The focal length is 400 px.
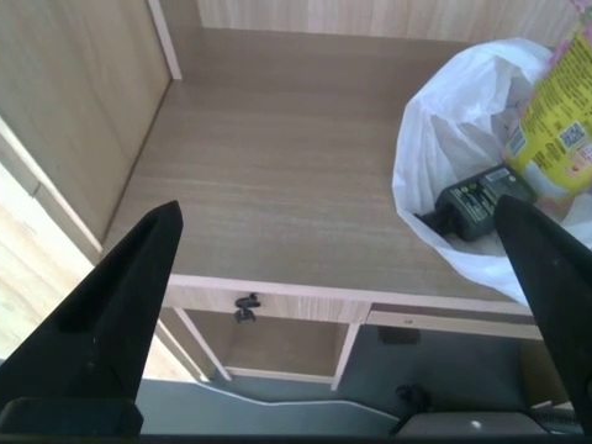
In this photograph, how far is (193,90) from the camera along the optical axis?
57.9 centimetres

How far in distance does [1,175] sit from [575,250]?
1.231 ft

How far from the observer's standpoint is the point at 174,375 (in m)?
0.91

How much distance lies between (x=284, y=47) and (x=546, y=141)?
1.311 ft

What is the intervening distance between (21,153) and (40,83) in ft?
0.20

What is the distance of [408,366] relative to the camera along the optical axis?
1.03 m

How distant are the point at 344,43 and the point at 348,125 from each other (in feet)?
0.60

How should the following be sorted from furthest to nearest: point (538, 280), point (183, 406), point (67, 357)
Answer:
point (183, 406) > point (538, 280) > point (67, 357)

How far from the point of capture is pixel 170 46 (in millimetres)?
550

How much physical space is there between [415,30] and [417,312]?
0.44 meters

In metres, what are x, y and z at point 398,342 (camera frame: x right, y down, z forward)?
(0.272, 0.318, 1.061)

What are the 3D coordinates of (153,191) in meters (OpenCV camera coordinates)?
(-0.167, -0.035, 0.479)

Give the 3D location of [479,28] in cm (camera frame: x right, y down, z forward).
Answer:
(28.5, -30.0, 63.0)

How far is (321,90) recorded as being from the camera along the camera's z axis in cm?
58.3

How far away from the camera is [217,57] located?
0.62 m

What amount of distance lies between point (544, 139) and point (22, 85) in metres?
0.50

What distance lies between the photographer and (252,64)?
616mm

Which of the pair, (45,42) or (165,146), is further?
(165,146)

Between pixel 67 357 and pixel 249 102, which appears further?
pixel 249 102

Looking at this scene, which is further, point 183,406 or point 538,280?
point 183,406

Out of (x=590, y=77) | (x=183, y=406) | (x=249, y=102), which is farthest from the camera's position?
(x=183, y=406)

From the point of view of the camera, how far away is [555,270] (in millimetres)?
97

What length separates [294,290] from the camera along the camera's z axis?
1.370ft
